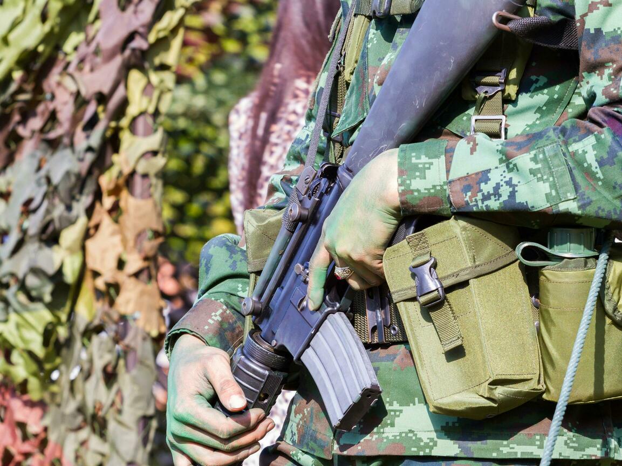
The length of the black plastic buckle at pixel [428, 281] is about 0.04m.
